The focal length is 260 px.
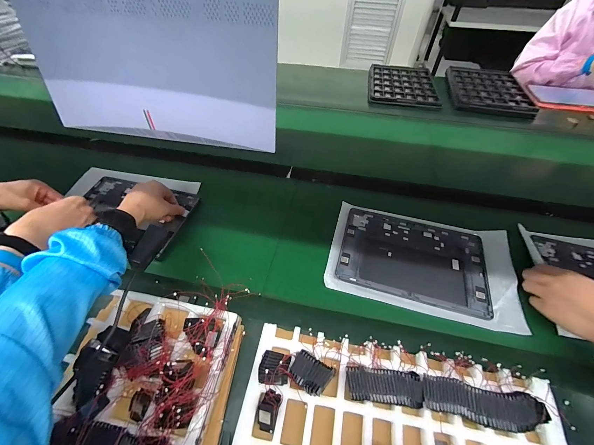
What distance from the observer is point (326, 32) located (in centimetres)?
214.9

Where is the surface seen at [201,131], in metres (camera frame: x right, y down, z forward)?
(-0.194, -0.185, 0.528)

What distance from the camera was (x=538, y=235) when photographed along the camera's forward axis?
0.477 meters

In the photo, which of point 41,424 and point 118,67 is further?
point 118,67

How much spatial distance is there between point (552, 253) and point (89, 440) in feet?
2.380

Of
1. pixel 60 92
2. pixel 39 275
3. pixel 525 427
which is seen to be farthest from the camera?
pixel 60 92

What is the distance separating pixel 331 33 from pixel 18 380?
2.623 metres

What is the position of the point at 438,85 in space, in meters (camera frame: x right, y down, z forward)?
(0.491, -0.478, 0.903)

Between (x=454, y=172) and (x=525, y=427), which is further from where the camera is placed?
(x=454, y=172)

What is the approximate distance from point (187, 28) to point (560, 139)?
1.116 metres

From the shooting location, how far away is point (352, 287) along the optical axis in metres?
0.439

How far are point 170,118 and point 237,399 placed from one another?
49.7 centimetres

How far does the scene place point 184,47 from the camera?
432 mm

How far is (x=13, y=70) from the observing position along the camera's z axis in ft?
3.406

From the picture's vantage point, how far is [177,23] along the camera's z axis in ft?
1.342

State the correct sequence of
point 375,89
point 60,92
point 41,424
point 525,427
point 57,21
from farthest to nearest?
point 375,89
point 60,92
point 57,21
point 525,427
point 41,424

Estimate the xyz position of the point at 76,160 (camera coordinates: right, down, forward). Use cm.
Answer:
(-70.5, -19.8, 83.0)

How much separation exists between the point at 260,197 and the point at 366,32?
2181 mm

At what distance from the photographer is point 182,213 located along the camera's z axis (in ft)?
1.760

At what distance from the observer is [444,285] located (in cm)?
44.6

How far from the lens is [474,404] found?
0.302 metres

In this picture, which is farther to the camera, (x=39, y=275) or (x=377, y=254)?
(x=377, y=254)

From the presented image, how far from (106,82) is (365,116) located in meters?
0.646
